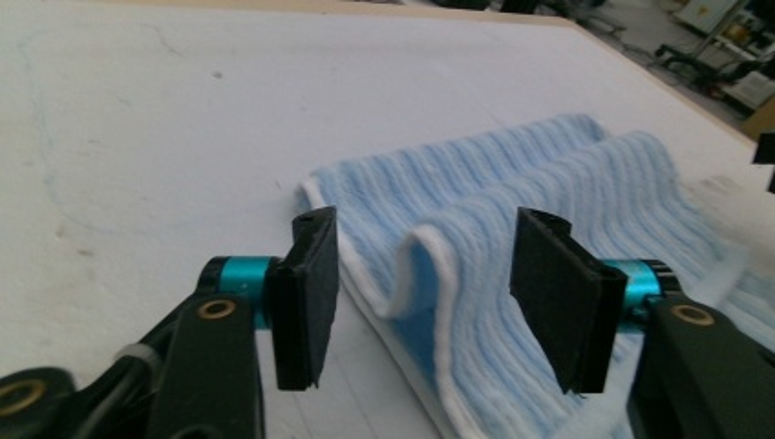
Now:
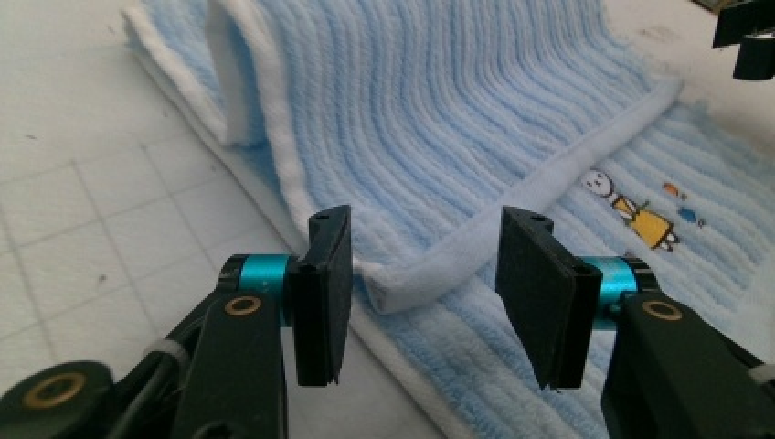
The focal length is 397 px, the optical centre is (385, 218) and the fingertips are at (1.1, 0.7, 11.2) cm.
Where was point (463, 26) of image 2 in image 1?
[567, 206]
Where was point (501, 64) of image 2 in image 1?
[591, 234]
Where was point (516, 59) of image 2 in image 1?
[602, 227]
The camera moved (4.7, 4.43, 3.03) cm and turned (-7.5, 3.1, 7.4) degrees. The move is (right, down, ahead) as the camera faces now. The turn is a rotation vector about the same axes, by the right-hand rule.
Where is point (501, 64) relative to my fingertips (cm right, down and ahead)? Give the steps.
Same point in image 1: (591, 234)
Lens distortion: small
Without the rotation = (591, 234) rotated by (7.5, -3.1, -7.4) degrees = (563, 157)
Disparity in y = 157 − 64 = 93 px
Pixels from centre = 157 − 218 = -61 px
Depth = (focal length × move down − pixels from centre × move ahead) ÷ disparity = (397 × 4.43 − (-61) × 3.03) ÷ 93 = (1758.71 − (-184.83)) ÷ 93 = 1943.54 ÷ 93 = 20.9 cm
Right of the camera = (x − centre x) × depth ÷ focal length = (501 − 385) × 20.9 ÷ 397 = 6.1 cm
Down from the camera = (y − centre y) × depth ÷ focal length = (64 − 218) × 20.9 ÷ 397 = -8.1 cm
From the fingertips = (right, down, depth) − fingertips = (6.1, -8.1, 20.9) − (1.1, 0.7, 11.2) = (5.0, -8.8, 9.7) cm
Is that point where the fingertips would close? no
